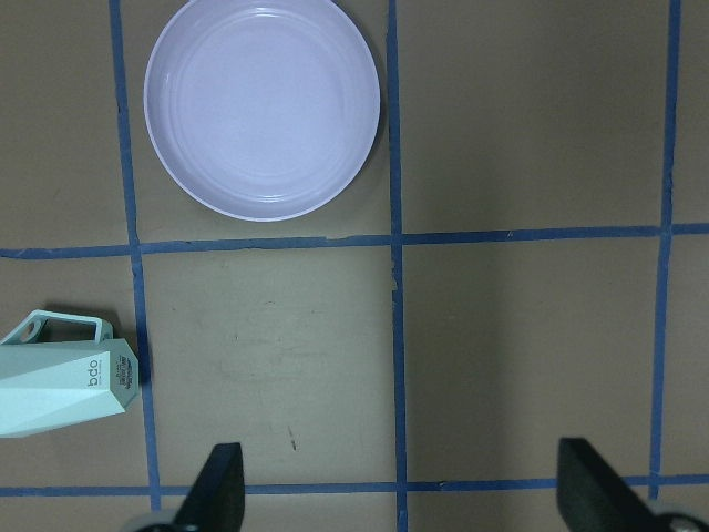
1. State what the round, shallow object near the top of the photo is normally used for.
Serving or holding food
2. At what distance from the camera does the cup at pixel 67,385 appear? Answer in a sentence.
The range from the camera to the cup at pixel 67,385 is 16.6 inches.
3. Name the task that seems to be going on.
Possibly moving tableware around
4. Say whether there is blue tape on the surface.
Yes, strips of blue tape form a grid on the surface.
